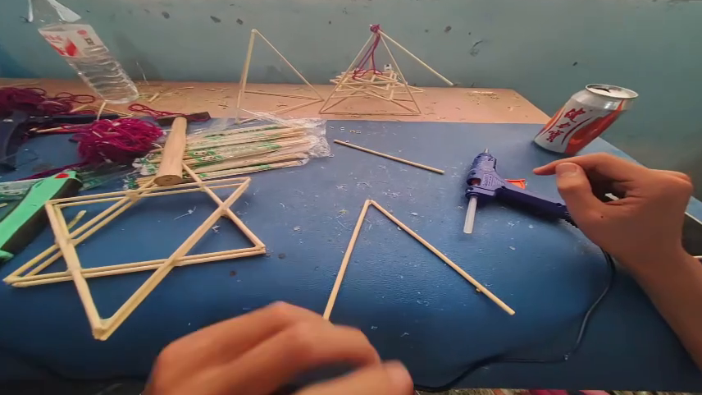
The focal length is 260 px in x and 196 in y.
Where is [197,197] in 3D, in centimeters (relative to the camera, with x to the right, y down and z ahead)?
(-17.8, -0.2, 30.0)

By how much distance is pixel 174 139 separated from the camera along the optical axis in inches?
13.06

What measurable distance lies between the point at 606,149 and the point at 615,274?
1.037 feet

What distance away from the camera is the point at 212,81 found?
591 mm

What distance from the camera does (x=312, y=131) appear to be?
0.375 meters

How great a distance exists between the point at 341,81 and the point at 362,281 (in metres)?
0.426

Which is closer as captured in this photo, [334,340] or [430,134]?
[334,340]

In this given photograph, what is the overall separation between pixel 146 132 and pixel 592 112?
0.579 metres

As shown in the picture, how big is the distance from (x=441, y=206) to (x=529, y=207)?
101 millimetres

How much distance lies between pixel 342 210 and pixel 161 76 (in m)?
0.663

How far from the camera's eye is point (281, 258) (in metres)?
0.245

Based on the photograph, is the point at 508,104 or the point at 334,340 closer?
the point at 334,340

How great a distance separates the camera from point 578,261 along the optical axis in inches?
9.90

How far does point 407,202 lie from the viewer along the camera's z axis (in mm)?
306

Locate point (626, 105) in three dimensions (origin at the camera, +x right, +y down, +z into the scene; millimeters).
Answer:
(334, -148, 308)

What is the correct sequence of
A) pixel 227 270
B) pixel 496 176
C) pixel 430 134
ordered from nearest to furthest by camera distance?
pixel 227 270
pixel 496 176
pixel 430 134

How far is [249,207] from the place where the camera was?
0.292m

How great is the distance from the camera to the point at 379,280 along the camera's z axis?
233 millimetres

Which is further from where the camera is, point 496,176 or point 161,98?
point 161,98

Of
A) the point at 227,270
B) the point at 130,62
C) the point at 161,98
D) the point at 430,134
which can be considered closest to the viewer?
the point at 227,270

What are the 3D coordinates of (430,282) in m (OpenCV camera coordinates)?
(0.068, 0.095, 0.234)

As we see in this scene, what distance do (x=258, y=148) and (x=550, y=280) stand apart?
369 millimetres

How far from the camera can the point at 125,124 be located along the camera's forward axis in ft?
1.064
